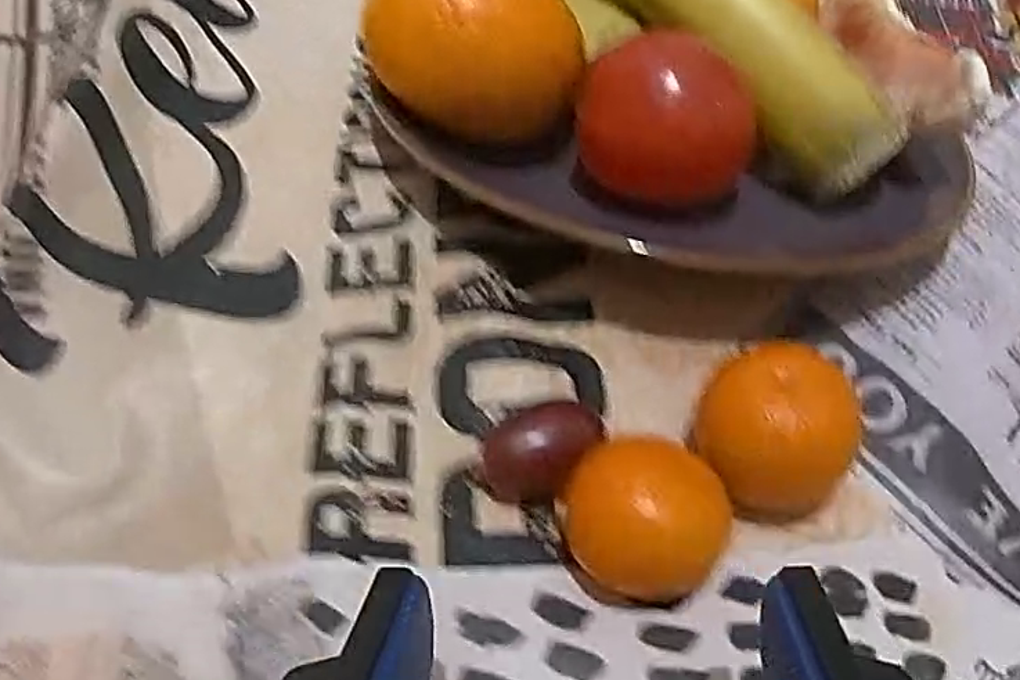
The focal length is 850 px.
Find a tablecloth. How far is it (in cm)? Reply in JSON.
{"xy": [47, 312], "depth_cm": 18.2}
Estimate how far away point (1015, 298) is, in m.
0.245
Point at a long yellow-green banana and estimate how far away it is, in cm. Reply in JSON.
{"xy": [746, 35], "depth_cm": 22.4}
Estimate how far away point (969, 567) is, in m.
0.183
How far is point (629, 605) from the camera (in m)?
0.170
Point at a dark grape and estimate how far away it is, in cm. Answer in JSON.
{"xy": [541, 446], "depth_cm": 17.4}
